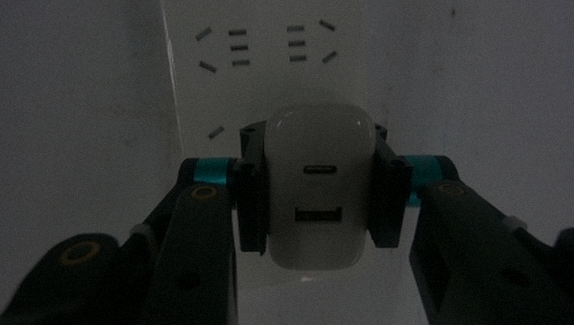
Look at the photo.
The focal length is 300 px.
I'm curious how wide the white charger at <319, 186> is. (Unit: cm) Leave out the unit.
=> 3.0
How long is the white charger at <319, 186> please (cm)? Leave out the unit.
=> 5.4
